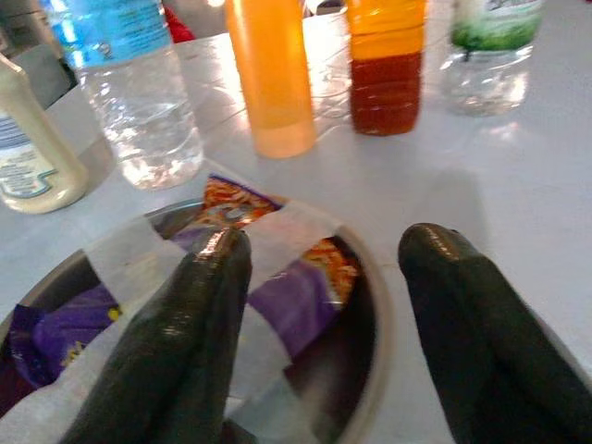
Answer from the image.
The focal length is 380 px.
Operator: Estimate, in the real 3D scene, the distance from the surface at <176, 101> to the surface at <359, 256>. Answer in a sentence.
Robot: Taking depth into account, the surface at <176, 101> and the surface at <359, 256> are 163mm apart.
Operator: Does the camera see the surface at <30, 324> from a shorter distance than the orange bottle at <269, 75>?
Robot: Yes
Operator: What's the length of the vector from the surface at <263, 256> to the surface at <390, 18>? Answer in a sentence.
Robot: The distance from the surface at <263, 256> to the surface at <390, 18> is 189mm.
